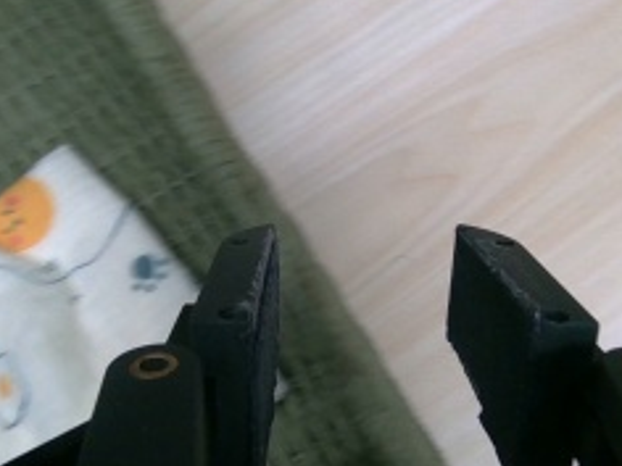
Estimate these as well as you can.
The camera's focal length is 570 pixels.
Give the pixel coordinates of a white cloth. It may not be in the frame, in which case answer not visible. (6, 304)
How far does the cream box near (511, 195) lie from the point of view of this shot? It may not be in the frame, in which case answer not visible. not visible
